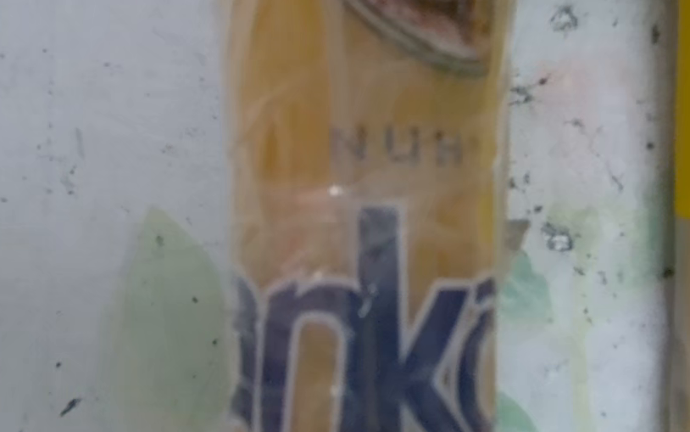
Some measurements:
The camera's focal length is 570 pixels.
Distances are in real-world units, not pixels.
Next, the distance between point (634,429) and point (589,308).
I'd say 28 mm.
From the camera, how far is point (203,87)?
It's roughly 121 mm from the lens.
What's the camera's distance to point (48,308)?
124 mm or so.
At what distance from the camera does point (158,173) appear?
About 122 mm.
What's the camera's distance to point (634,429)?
Depth: 126 mm.
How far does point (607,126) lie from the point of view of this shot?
Close to 121 mm.
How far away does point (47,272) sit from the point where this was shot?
Looks like 124 mm.
